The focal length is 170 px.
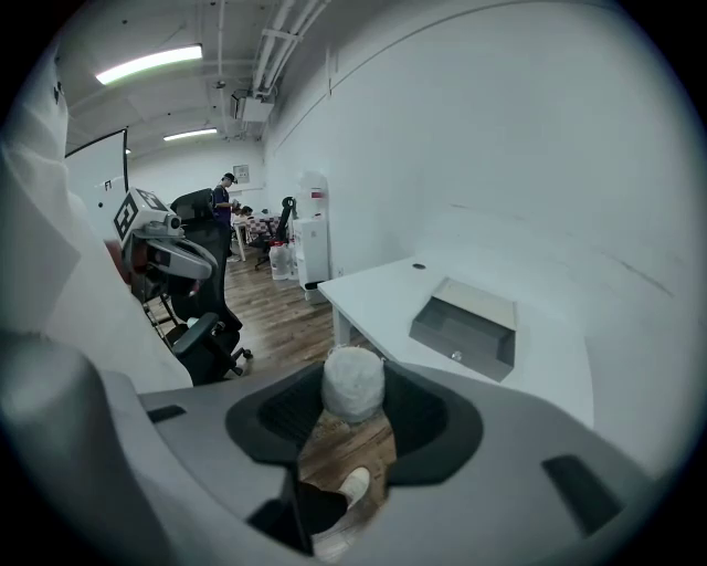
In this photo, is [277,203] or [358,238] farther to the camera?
[277,203]

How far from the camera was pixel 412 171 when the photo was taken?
2.499 ft

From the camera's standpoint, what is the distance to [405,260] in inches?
33.52

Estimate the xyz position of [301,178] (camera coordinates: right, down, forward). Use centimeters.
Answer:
(-48.2, -91.2, 130.7)

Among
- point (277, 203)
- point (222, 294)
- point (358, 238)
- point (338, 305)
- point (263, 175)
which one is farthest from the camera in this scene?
point (263, 175)

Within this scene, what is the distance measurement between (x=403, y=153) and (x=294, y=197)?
1.866 meters

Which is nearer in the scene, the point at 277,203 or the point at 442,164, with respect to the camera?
the point at 442,164

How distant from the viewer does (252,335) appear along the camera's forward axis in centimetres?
127.5

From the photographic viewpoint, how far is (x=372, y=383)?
0.309 feet

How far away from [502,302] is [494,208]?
400mm

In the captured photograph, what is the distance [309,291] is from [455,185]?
1.459 meters

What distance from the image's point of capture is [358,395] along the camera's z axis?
90mm

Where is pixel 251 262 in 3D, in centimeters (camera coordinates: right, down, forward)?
(-182.6, -32.8, 264.3)

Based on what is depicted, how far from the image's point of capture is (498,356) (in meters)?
0.300

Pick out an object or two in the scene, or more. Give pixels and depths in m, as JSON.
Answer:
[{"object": "box", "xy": [463, 326], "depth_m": 0.399}]

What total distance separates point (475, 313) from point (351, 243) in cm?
113.0

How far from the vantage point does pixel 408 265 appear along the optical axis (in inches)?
30.88

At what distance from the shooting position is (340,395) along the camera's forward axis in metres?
0.090
